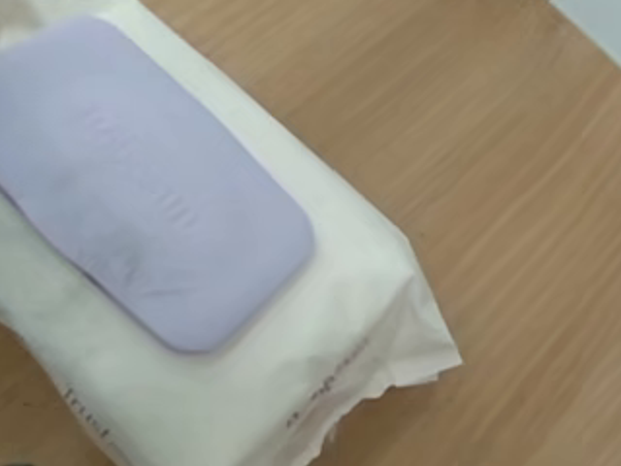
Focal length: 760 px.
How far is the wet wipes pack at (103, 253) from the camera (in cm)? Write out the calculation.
Actual size ≈ 11.1 cm
Opposite edges: (20, 337), (255, 103)
Size in the image = √((255 - 20)² + (337 - 103)²) = 332 px
Depth = focal length · actual size / size in the image = 760 · 11.1 / 332 = 25.4 cm
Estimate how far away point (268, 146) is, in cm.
25.9
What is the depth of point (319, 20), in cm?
36.9
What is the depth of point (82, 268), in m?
0.216
